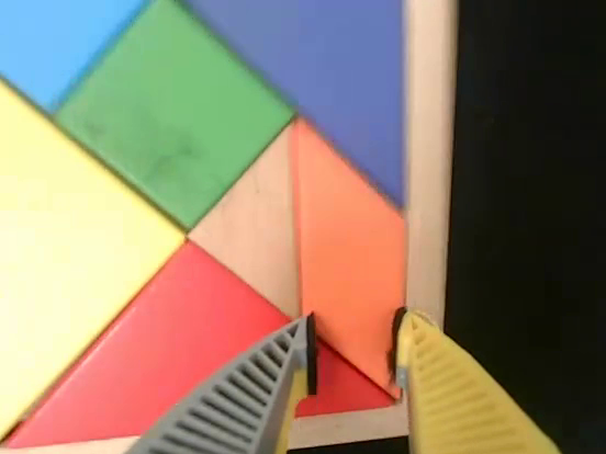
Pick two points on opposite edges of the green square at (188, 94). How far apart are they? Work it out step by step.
Real span ≈ 3.6 cm
Edges: (117, 173), (229, 50)
Apparent span = √((229 − 117)² + (173 − 50)²) = 166 px
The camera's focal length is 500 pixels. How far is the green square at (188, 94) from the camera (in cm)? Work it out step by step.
Depth = focal length × real span ÷ apparent span = 500 × 3.6 ÷ 166 = 10.8 cm
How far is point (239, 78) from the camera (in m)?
0.108
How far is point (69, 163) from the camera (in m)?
0.108
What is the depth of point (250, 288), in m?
0.122
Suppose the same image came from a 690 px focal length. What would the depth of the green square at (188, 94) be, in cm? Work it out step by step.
Depth = focal length × real span ÷ apparent span = 690 × 3.6 ÷ 166 = 15.0 cm
